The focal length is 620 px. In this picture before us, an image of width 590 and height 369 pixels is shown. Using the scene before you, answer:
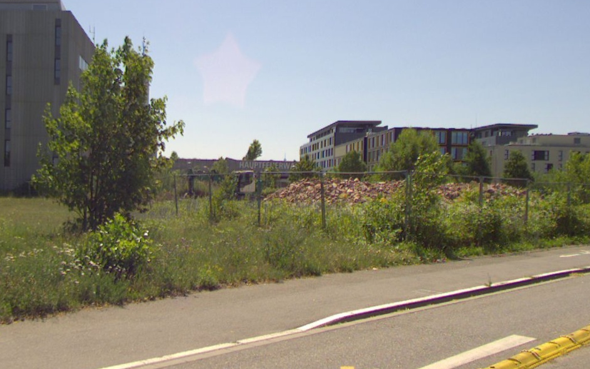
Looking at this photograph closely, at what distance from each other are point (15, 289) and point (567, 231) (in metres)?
19.9

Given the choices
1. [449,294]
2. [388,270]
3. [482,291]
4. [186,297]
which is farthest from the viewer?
[388,270]

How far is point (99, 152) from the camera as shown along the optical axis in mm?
15792

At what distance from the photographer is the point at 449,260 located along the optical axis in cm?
1453

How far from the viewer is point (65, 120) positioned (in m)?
15.2

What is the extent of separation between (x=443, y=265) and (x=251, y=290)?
5.73 meters

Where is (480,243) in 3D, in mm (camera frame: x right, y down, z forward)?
(4796, 1528, 17773)

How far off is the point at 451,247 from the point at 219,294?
8.83 metres

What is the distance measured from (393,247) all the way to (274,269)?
3.95m

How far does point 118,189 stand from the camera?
15539 millimetres

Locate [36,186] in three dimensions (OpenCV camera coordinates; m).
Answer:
(-6.64, 0.05, 15.14)

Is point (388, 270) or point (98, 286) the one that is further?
point (388, 270)

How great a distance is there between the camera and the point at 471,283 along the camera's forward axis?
36.0ft

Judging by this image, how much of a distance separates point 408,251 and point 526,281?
8.13 ft

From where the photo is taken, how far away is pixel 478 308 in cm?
902

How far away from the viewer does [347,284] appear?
1019cm

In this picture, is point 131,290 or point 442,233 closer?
point 131,290

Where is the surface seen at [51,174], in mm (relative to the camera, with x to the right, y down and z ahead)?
(-6440, -286, 15673)

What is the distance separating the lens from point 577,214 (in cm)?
2334

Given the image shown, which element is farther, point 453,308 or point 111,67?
point 111,67

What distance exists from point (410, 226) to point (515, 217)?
6.20 m

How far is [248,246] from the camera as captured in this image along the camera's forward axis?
13.1 meters

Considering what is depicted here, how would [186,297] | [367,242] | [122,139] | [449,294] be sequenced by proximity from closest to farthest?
[186,297], [449,294], [367,242], [122,139]
